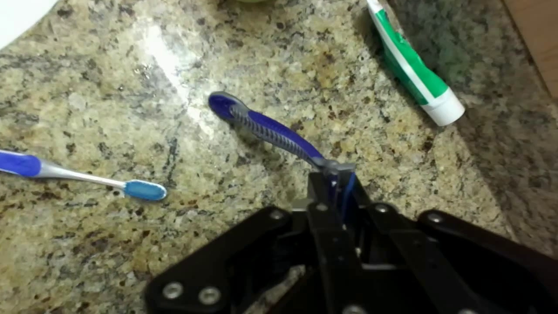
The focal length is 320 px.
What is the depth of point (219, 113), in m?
0.234
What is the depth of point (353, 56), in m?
0.274
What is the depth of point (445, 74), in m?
0.275
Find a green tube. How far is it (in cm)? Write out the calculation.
Location: (412, 61)
Edges: (372, 21), (454, 121)
Size in pixels = sqrt((454 - 372)^2 + (121 - 21)^2) = 129 px
Real size: about 11.0 cm
Distance = focal length * real size / size in pixels = 320 * 11.0 / 129 = 27.3 cm
